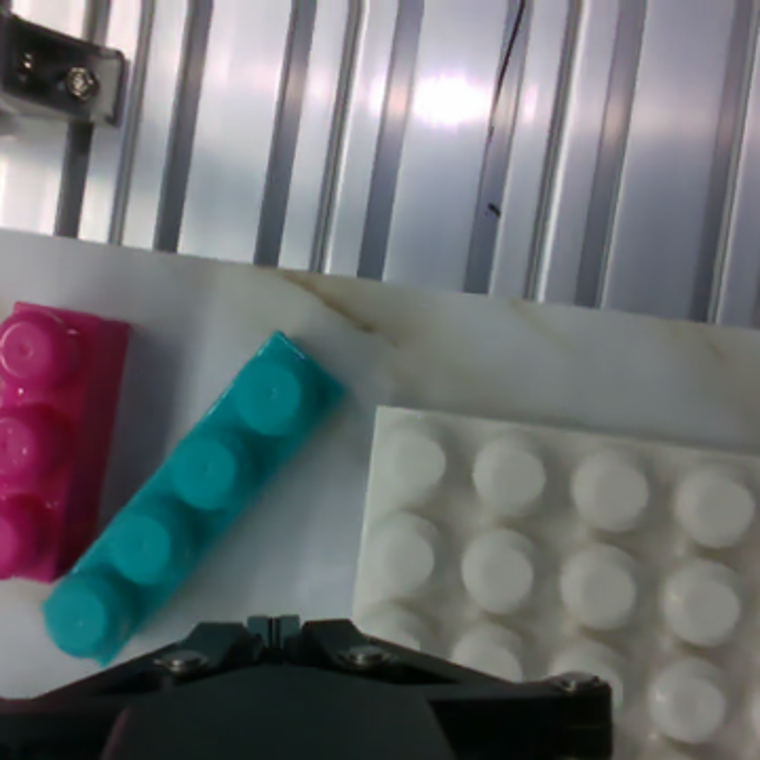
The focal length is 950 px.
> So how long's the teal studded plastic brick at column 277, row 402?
123 millimetres
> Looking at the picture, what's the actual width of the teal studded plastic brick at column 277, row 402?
30 millimetres
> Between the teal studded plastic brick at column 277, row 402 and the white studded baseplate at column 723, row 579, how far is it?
151 millimetres
